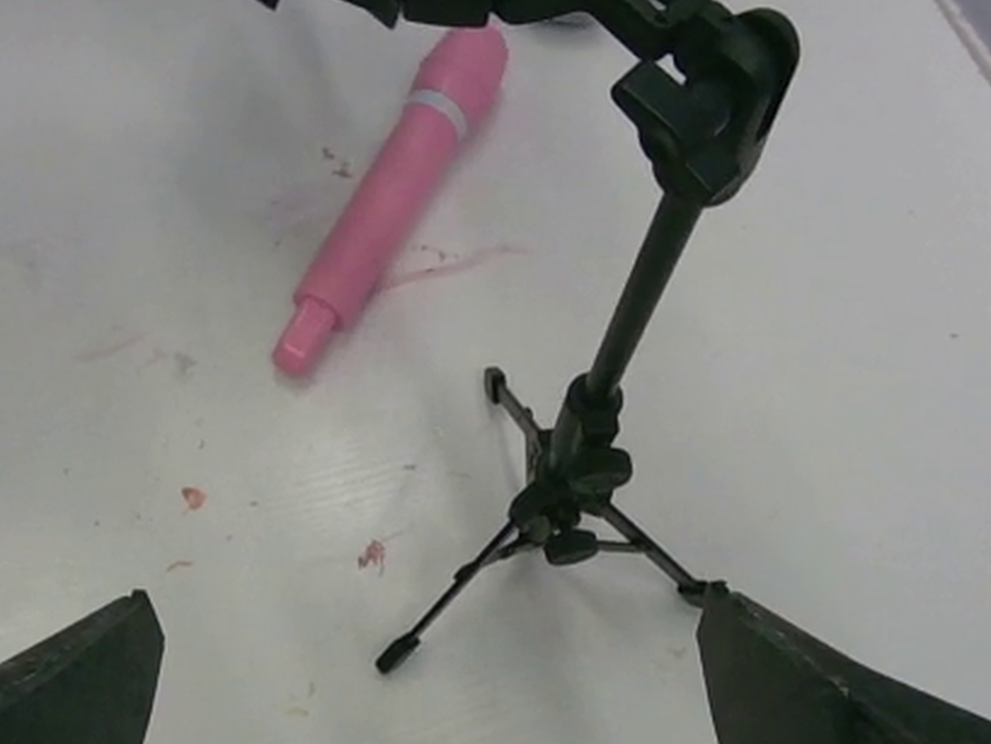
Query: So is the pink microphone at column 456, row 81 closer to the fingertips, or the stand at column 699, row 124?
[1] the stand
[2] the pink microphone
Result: 1
